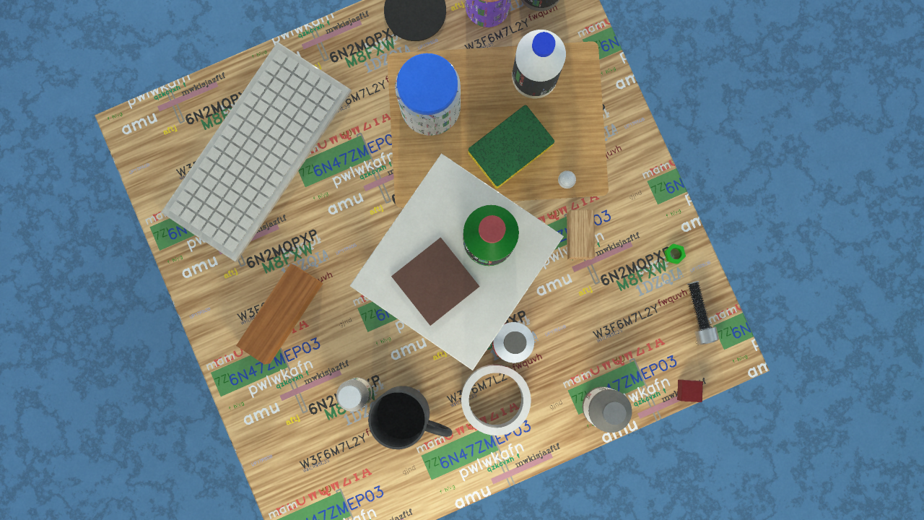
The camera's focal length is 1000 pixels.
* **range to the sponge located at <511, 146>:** 1.44 m
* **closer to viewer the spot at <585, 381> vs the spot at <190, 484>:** the spot at <585, 381>
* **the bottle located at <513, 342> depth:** 1.33 m
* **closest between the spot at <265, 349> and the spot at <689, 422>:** the spot at <265, 349>
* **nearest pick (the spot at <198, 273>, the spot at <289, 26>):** the spot at <198, 273>
